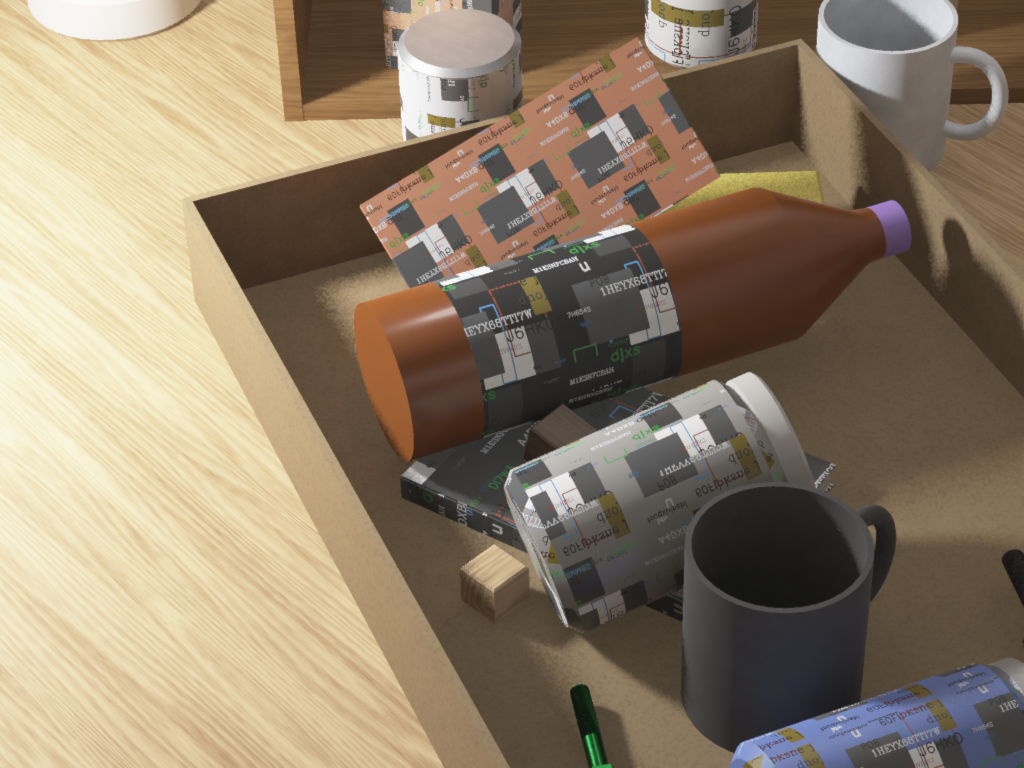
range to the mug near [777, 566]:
1.25 meters.
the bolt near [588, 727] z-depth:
1.22 meters.
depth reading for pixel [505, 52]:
1.50 meters.
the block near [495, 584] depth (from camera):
1.28 meters.
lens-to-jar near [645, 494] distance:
1.23 meters.
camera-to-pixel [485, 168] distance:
1.43 meters.
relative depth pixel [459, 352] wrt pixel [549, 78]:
-0.34 meters.
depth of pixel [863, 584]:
1.17 meters.
